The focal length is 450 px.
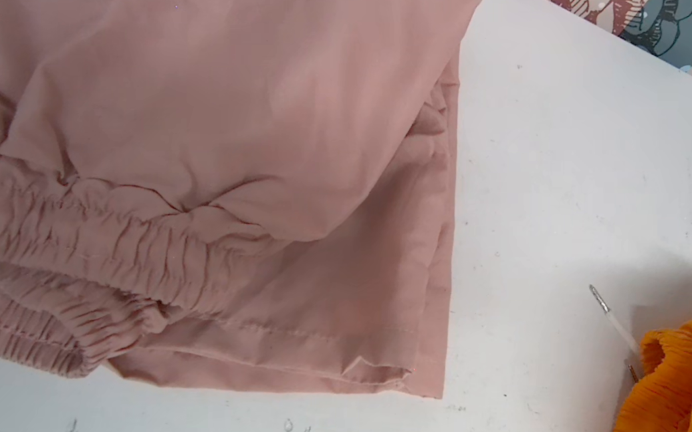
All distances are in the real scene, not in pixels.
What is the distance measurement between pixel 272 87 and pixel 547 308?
0.686 ft

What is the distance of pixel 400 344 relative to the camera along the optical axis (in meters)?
0.199

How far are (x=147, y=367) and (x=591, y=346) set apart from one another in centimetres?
26.2

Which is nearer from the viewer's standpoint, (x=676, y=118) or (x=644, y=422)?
(x=644, y=422)

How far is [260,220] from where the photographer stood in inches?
8.56

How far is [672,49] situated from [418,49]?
0.316 metres

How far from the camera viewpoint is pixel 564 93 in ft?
1.166

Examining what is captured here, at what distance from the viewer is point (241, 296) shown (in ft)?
0.740

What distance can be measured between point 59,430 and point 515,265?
0.253m

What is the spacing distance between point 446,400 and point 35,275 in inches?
7.83

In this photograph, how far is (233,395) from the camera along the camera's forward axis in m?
0.225

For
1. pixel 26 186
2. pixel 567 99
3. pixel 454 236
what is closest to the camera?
pixel 26 186

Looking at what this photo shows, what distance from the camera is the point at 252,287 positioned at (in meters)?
0.225

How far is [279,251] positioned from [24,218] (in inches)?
3.87

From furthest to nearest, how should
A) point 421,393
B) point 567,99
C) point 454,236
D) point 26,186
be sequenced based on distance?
point 567,99
point 454,236
point 421,393
point 26,186

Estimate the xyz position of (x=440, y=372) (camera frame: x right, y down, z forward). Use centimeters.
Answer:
(5.3, 8.0, 23.6)

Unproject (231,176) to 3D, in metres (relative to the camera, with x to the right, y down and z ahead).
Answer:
(-0.049, -0.015, 0.218)

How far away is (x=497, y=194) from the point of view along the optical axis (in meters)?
0.304

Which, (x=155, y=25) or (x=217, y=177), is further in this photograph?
(x=155, y=25)

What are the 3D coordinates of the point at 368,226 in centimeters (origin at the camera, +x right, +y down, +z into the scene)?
(1.3, 0.6, 24.3)

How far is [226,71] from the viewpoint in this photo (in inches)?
9.41

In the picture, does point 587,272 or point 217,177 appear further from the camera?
point 587,272

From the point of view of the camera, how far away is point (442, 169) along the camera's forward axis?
0.843 feet
